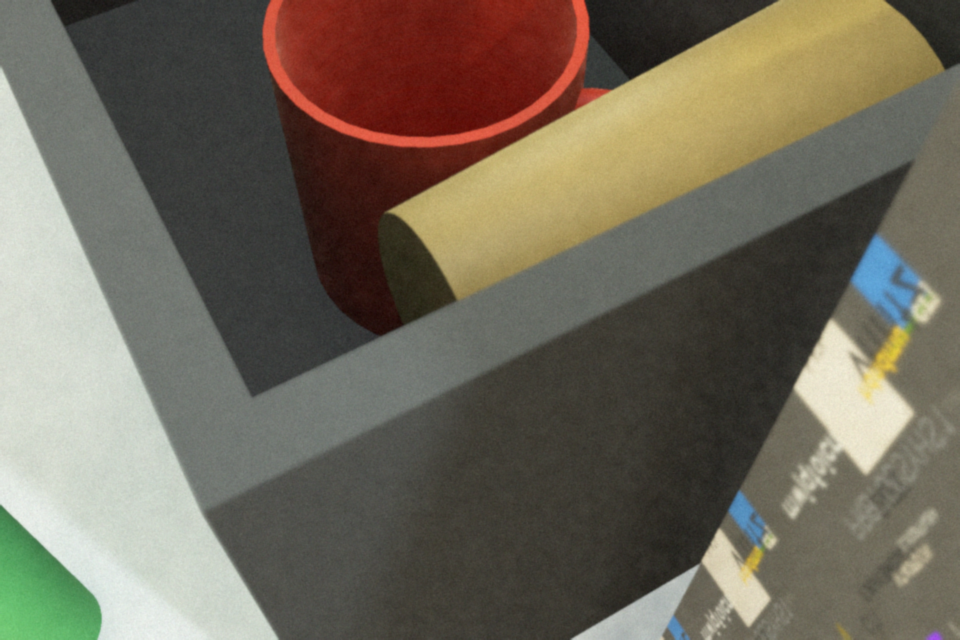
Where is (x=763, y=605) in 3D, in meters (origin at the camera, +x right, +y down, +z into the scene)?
(0.043, 0.043, 0.158)

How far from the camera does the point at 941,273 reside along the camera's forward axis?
0.298 ft

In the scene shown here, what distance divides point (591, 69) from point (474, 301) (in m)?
0.271

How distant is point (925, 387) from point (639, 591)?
18.9cm

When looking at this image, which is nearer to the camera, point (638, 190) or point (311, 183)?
point (638, 190)

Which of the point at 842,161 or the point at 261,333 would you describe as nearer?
the point at 842,161

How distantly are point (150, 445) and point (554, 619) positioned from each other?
0.133m

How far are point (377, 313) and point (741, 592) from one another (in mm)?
173

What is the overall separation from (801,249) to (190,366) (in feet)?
0.281

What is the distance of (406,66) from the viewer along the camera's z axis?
1.083ft

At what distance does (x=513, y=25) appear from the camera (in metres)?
0.307

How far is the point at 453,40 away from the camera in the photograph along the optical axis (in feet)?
1.057

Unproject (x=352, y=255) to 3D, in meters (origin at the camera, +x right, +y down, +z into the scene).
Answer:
(-0.036, -0.018, 0.293)

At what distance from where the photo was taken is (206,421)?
0.408 ft

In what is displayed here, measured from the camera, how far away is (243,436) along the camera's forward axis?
12.3 centimetres

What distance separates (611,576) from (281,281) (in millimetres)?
149

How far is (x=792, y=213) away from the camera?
0.141 m

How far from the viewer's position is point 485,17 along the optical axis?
1.019 feet

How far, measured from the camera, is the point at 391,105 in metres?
0.342

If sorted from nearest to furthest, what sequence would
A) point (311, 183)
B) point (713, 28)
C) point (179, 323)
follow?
point (179, 323) → point (311, 183) → point (713, 28)

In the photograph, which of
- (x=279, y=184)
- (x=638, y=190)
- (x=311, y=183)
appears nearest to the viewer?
(x=638, y=190)

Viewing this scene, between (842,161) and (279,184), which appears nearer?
(842,161)

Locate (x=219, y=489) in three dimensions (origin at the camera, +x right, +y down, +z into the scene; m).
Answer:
(-0.030, 0.019, 0.120)
